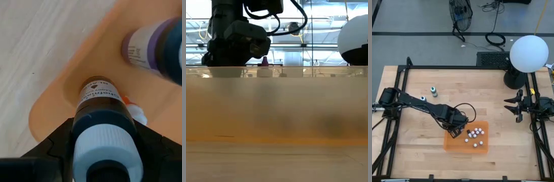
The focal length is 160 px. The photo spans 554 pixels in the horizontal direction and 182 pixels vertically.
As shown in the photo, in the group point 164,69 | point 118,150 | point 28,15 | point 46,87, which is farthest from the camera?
point 46,87

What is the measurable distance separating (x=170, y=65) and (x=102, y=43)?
0.249 ft

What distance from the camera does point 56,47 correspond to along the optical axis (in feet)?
0.466

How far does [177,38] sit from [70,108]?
0.370ft

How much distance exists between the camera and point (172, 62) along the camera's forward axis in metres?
0.077

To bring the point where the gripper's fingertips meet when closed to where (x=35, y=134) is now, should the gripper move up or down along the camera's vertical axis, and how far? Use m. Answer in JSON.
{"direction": "down", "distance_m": 0.026}

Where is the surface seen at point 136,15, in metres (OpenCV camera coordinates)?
(0.037, -0.062, 0.137)

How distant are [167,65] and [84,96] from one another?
0.169ft

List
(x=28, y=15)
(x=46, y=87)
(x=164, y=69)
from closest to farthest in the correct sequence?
1. (x=164, y=69)
2. (x=28, y=15)
3. (x=46, y=87)

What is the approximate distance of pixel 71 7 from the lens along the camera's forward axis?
0.132m

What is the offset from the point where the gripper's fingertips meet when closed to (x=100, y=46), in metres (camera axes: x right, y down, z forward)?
(0.004, -0.059, 0.034)

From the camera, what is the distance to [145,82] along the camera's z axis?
156 mm

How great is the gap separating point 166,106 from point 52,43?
0.124 meters

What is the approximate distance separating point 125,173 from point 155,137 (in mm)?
23

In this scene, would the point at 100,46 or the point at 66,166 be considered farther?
the point at 100,46

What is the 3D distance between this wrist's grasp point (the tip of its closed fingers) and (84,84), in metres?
0.045

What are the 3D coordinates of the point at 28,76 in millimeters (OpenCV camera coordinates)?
(-59, -13, 149)

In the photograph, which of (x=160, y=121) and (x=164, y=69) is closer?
(x=164, y=69)

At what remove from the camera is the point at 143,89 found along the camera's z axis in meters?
0.158

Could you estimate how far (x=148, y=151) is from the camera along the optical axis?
0.069 metres

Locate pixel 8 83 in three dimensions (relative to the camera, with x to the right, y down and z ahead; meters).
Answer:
(-0.078, -0.007, 0.150)

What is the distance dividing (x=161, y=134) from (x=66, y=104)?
4.14 inches

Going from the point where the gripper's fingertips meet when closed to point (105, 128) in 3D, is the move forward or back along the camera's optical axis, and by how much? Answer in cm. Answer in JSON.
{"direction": "back", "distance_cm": 3.7}

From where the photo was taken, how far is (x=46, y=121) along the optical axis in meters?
0.164

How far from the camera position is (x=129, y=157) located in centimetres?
6.4

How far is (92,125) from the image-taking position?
7.8 cm
